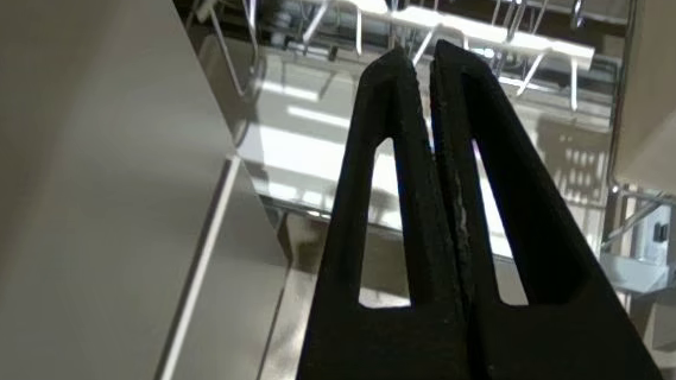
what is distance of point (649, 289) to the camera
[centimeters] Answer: Roughly 74.9 centimeters
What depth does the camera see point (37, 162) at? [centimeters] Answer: Roughly 24.3 centimeters
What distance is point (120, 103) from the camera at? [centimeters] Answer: Roughly 29.7 centimeters
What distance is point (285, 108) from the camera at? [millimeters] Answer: Roughly 757 millimeters
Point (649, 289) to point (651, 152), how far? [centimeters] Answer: Roughly 35.8 centimeters
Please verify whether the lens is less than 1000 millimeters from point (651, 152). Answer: Yes
